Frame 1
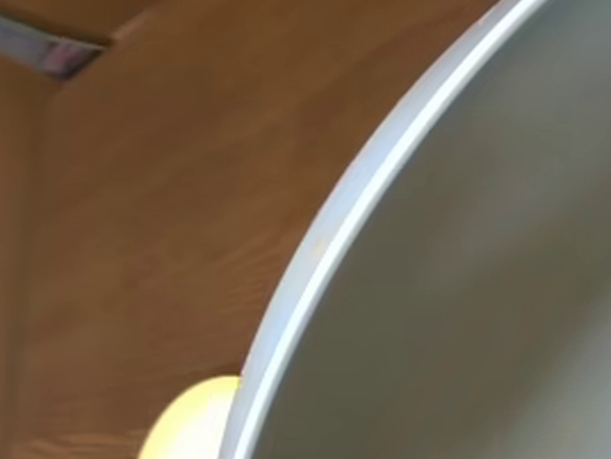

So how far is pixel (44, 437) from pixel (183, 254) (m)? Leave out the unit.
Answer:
0.236
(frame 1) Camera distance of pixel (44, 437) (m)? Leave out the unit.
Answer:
0.628
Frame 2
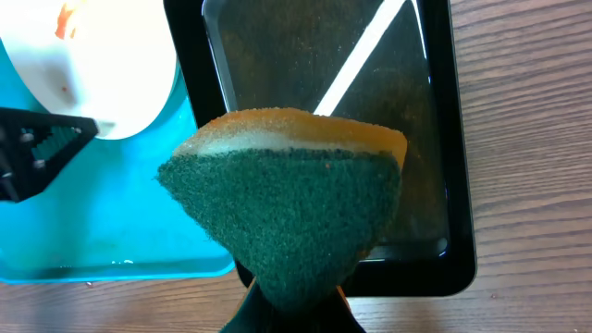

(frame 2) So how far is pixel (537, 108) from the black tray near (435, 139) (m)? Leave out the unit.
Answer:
0.069
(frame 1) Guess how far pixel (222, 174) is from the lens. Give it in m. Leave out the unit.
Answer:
0.533
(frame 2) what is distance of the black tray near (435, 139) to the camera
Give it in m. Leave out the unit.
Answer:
0.229
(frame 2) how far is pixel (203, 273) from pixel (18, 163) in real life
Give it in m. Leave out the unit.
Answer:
0.179
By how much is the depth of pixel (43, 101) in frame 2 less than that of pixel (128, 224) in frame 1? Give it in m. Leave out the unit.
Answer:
0.311
